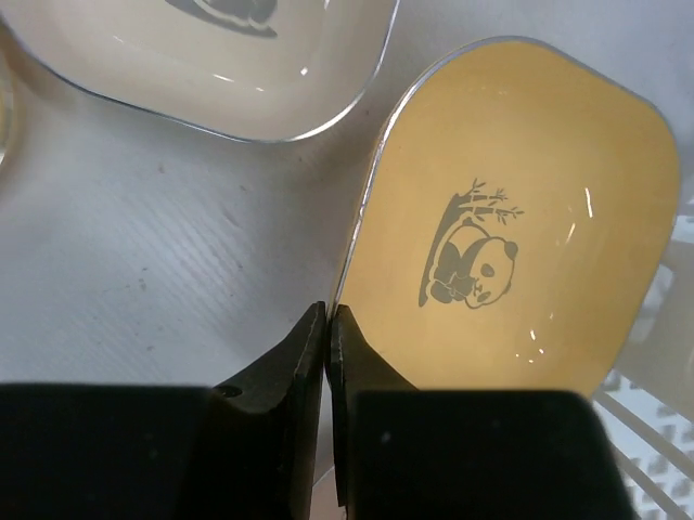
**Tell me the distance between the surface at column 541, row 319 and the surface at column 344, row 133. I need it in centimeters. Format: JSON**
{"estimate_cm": 14.8}

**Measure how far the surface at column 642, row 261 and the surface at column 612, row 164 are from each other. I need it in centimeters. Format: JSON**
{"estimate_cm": 5.9}

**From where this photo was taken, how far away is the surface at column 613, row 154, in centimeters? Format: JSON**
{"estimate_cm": 20.8}

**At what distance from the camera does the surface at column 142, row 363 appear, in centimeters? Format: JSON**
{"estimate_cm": 21.4}

